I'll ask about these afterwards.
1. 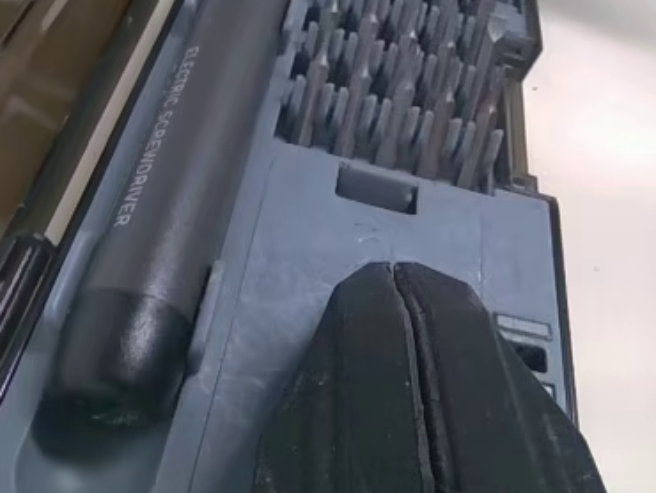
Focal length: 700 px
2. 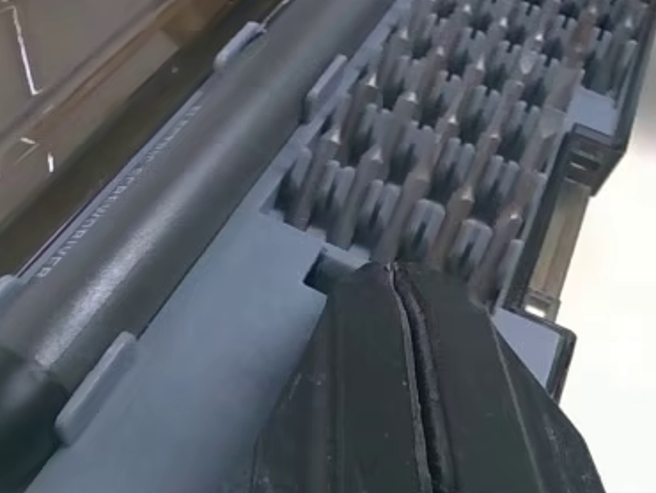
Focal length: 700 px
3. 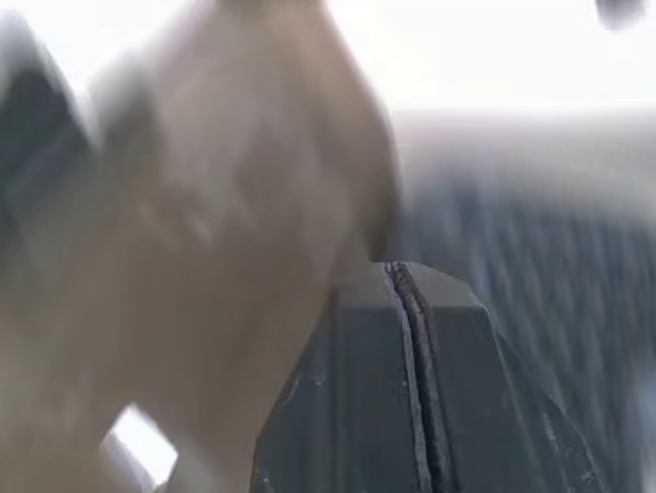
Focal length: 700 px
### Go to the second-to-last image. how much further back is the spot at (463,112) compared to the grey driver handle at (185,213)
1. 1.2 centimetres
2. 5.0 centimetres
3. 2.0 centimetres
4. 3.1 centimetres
4. 3.1 centimetres

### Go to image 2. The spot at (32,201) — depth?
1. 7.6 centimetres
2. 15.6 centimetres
2. 15.6 centimetres

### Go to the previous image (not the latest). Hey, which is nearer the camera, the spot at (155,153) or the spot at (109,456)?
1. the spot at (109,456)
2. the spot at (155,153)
1. the spot at (109,456)

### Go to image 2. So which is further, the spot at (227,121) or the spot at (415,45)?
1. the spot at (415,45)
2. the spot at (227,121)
1. the spot at (415,45)

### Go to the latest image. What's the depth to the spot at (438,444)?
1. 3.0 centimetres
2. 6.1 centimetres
2. 6.1 centimetres

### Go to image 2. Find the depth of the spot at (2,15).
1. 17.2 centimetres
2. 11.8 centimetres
1. 17.2 centimetres

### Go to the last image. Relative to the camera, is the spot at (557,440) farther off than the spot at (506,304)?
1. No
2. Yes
1. No

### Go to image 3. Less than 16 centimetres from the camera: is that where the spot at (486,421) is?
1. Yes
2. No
1. Yes

